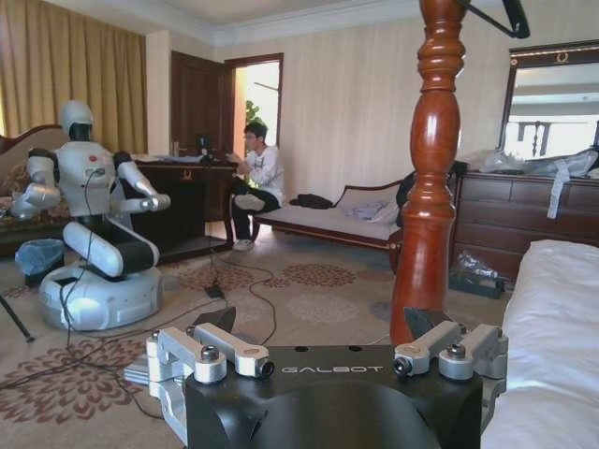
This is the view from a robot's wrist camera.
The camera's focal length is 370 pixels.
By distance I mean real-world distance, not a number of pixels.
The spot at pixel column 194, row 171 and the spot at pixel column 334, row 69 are 2.00 m apart.
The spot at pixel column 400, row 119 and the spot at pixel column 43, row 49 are 3.75 m apart.
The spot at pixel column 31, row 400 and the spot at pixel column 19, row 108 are 3.59 m apart.
